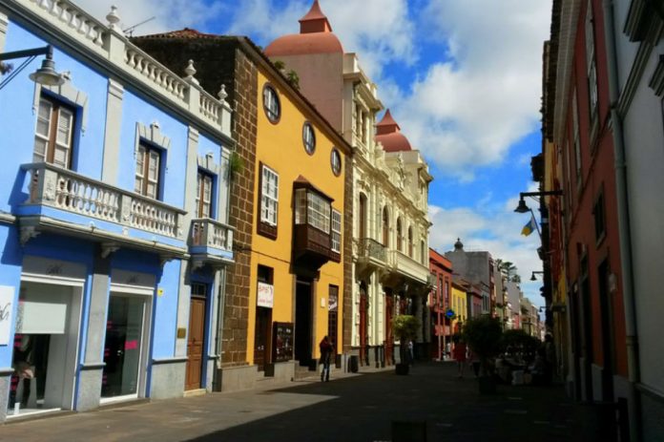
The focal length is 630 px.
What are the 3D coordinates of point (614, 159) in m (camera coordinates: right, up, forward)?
(3.91, 0.84, 8.66)

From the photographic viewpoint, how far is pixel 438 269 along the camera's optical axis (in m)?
52.1

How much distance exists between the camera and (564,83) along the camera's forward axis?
16.6 metres

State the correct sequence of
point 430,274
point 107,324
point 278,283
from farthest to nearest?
point 430,274 → point 278,283 → point 107,324

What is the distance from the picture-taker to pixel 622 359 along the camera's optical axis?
366 inches

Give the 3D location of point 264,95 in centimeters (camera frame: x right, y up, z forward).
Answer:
(-223, 414, 2078)

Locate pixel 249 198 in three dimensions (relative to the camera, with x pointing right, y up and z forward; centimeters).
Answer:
(-255, 71, 1934)

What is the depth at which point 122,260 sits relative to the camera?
1373 cm

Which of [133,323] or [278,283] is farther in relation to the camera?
[278,283]

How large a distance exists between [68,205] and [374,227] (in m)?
21.8

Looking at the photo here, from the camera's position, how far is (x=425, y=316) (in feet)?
149

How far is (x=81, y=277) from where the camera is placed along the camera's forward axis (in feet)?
41.3

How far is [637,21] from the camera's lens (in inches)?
237

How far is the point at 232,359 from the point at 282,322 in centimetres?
378

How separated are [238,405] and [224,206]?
19.5 feet

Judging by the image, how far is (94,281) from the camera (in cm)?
1287

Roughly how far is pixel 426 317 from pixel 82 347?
35533 millimetres

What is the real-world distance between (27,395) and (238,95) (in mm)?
10420

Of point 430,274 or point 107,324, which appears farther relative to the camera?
point 430,274

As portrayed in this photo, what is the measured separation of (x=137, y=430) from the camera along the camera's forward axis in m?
10.6

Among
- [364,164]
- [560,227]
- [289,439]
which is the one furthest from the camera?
[364,164]

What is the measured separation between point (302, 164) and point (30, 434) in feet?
51.0

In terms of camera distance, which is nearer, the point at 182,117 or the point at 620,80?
the point at 620,80
